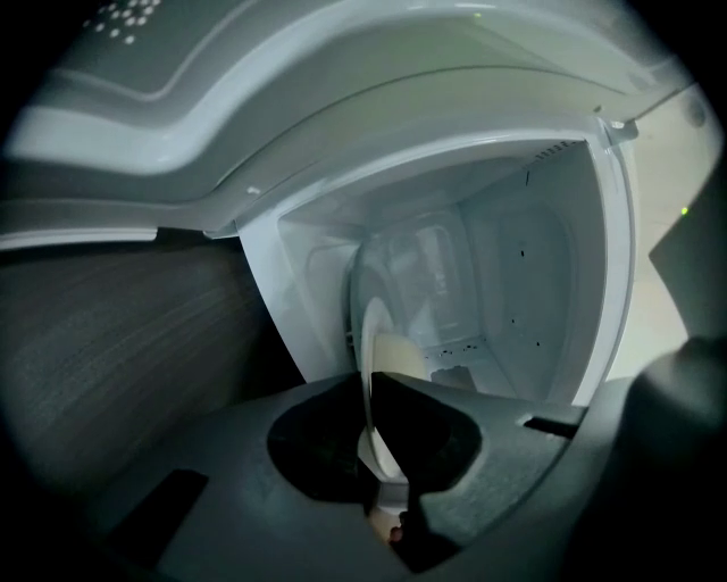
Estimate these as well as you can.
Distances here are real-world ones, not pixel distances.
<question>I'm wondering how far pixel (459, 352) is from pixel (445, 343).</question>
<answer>4.3 cm</answer>
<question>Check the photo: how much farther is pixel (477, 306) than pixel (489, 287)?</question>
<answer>5.6 cm</answer>
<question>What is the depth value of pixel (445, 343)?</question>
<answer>35.5 cm</answer>
